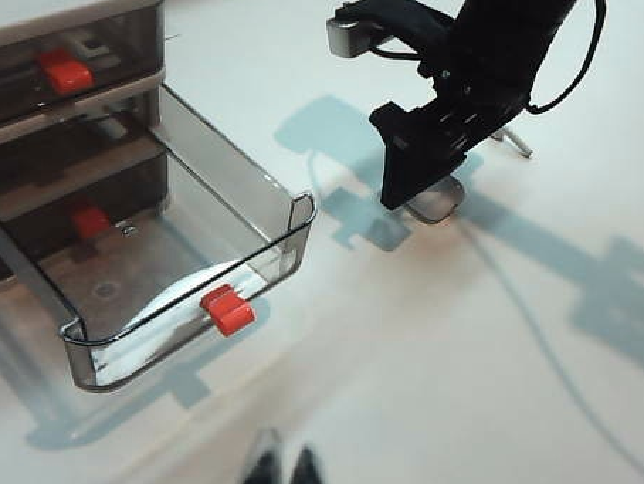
**Which has the lower depth value, the point at (298, 251) or the point at (193, 98)?**
the point at (298, 251)

**How far back from the lens is the point at (319, 410)?**
35.0 cm

**Which one is farther, camera-wise: the point at (478, 467) or the point at (582, 121)?**
the point at (582, 121)

**In the actual world, the point at (193, 98) is how far from the point at (319, 410)?**
28.2 cm

**What depth would a depth sensor at the camera report for the point at (202, 427)?**
33.5 cm

**Under 77 cm from the camera, the point at (576, 149)? Write 1 for yes and 0 for no.**
1

**How far is the point at (576, 149) to the point at (478, 467)?**
31.9 cm

**distance the point at (202, 427) and the point at (298, 251)**
10.2 cm

